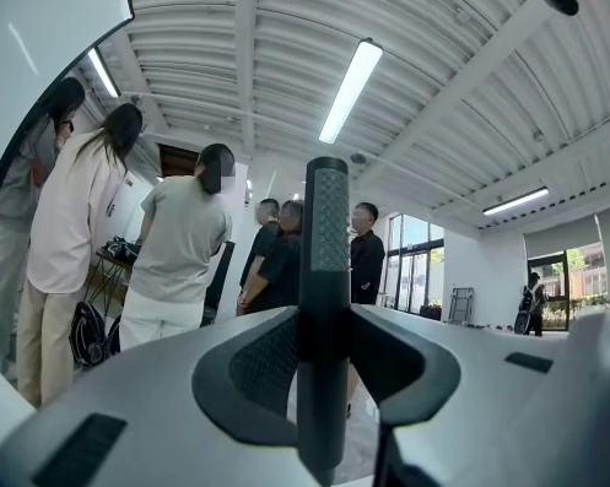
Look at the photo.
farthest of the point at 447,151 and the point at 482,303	the point at 482,303
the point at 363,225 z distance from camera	1.41 m
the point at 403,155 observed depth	2.07 m
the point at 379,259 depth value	1.26 m
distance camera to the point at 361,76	1.03 m
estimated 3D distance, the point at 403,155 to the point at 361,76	1.38 m
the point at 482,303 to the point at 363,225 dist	4.22 m
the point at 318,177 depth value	0.11 m
